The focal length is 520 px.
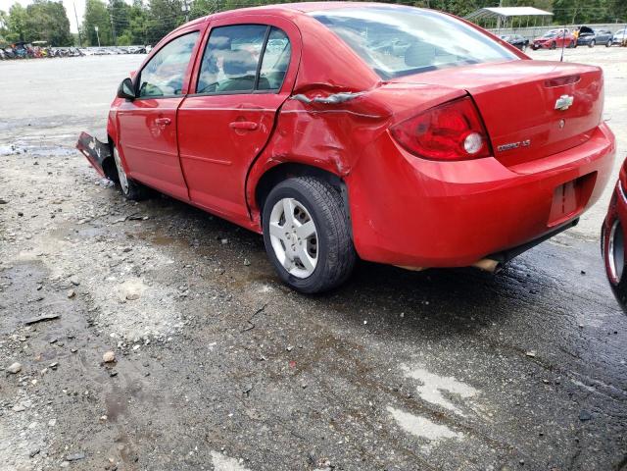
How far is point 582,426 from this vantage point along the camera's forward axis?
2.14 metres

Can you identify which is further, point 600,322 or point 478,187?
point 600,322

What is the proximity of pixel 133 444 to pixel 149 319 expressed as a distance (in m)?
1.06

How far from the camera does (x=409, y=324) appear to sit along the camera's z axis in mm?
2928

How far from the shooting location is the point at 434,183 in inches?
92.6

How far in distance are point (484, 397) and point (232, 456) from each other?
1134 millimetres

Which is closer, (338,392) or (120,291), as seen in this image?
(338,392)

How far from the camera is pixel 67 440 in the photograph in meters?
2.22

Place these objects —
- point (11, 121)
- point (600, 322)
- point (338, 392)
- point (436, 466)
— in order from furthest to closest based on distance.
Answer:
point (11, 121) > point (600, 322) > point (338, 392) > point (436, 466)

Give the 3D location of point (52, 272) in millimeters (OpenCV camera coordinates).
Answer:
(-1944, 274, 3875)

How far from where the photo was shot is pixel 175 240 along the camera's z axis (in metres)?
4.37

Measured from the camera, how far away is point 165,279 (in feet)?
12.0

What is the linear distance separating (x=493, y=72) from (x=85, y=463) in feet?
8.49

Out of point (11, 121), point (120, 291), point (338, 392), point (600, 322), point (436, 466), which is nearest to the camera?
point (436, 466)

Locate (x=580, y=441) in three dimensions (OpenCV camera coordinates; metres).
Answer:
(1.06, 0.81, 2.06)

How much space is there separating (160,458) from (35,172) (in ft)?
19.4

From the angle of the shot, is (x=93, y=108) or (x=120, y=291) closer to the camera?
(x=120, y=291)

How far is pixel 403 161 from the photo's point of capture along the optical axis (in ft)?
7.90

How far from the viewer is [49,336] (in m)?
3.04

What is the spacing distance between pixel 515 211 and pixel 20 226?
443 cm

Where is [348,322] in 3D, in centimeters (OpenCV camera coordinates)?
(20, 50, 298)

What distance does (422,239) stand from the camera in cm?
249

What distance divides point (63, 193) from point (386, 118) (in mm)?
4670
